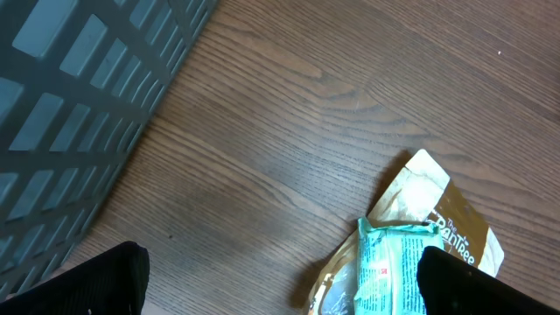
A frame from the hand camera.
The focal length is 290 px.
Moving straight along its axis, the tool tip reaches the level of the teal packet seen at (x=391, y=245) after 12 centimeters.
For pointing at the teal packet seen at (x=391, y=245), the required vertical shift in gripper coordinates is down.
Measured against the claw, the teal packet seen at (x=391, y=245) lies right.
